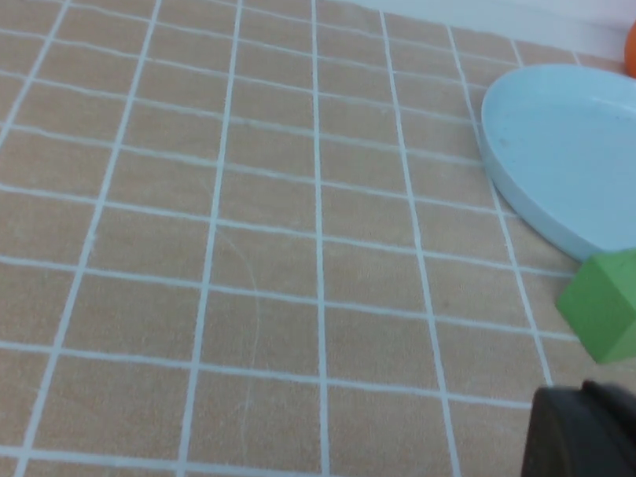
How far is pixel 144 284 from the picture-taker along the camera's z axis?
0.272m

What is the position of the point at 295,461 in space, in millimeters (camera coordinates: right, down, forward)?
(-8, 74, 234)

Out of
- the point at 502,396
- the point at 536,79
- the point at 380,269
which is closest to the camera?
the point at 502,396

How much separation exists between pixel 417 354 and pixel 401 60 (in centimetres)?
23.1

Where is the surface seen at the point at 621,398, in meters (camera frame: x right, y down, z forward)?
(0.046, 0.024, 0.108)

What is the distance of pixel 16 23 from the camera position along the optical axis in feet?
1.228

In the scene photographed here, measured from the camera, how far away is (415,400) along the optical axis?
0.868 ft

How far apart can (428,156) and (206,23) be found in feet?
0.510

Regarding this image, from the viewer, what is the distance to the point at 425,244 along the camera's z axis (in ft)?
1.086

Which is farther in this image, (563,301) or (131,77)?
(131,77)

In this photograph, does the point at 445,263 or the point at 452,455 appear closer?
the point at 452,455

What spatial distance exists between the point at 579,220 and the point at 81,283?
9.87 inches

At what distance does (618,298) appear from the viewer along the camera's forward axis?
0.290 metres

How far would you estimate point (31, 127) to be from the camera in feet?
1.046

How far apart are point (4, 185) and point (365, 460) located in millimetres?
181

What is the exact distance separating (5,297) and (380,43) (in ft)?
0.976

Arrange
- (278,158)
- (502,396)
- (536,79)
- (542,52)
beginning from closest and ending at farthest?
(502,396) → (278,158) → (536,79) → (542,52)

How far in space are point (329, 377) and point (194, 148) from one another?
13.7 centimetres

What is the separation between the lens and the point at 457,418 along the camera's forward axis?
0.264 m

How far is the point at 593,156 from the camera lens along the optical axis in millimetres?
421

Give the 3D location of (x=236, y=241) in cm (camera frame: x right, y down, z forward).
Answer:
(-3.5, 0.1, 30.0)

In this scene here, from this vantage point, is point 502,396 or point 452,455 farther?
point 502,396

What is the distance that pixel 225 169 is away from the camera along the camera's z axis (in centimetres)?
33.2
